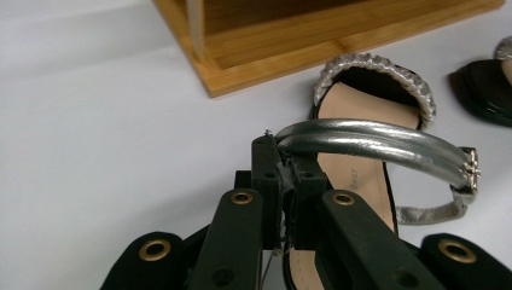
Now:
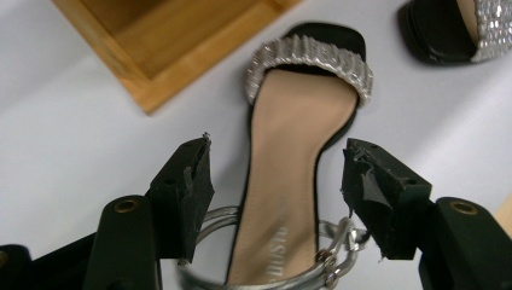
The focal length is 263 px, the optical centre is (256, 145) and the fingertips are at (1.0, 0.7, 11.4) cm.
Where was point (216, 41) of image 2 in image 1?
[287, 57]
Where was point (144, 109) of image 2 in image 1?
[209, 90]
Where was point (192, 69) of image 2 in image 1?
[262, 71]
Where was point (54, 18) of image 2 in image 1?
[153, 17]
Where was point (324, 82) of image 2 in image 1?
[386, 104]
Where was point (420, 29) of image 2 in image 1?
[476, 85]
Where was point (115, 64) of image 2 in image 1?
[197, 52]
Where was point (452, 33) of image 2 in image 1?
[507, 94]
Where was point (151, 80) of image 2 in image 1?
[223, 70]
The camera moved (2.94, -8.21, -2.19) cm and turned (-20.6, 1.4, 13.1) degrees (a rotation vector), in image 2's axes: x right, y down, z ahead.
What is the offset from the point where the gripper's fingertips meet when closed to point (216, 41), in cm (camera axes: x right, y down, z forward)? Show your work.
Match in image 1: (287, 57)
Lens distortion: small
With the camera's turn undone = (287, 57) rotated by (20.6, -1.4, -13.1) degrees = (249, -73)
Disparity in y = -73 - 41 = -114 px
Pixels from centre = -73 - 145 = -218 px
Depth = (focal length * move down - pixels from centre * move ahead) / disparity = (263 * (-8.21) - (-218) * (-2.19)) / (-114) = (-2159.23 - 477.42) / (-114) = -2636.65 / (-114) = 23.1 cm
Right of the camera = (x - centre x) * depth / focal length = (216 - 256) * 23.1 / 263 = -3.5 cm
Down from the camera = (y - centre y) * depth / focal length = (41 - 145) * 23.1 / 263 = -9.1 cm
Offset = (right, down, depth) - fingertips = (-3.5, -9.1, 23.1) - (1.0, 0.7, 11.4) = (-4.5, -9.8, 11.7) cm
Between the fingers? no
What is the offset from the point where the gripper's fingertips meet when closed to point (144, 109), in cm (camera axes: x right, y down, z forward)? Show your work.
Match in image 1: (209, 90)
Lens distortion: small
With the camera's turn undone = (209, 90) rotated by (20.6, -1.4, -13.1) degrees = (170, -6)
Disparity in y = -6 - 109 = -115 px
Pixels from centre = -6 - 145 = -151 px
Depth = (focal length * move down - pixels from centre * move ahead) / disparity = (263 * (-8.21) - (-151) * (-2.19)) / (-115) = (-2159.23 - 330.69) / (-115) = -2489.92 / (-115) = 21.7 cm
Right of the camera = (x - centre x) * depth / focal length = (144 - 256) * 21.7 / 263 = -9.2 cm
Down from the camera = (y - centre y) * depth / focal length = (109 - 145) * 21.7 / 263 = -3.0 cm
Offset = (right, down, depth) - fingertips = (-9.2, -3.0, 21.7) - (1.0, 0.7, 11.4) = (-10.2, -3.7, 10.3) cm
Between the fingers? no
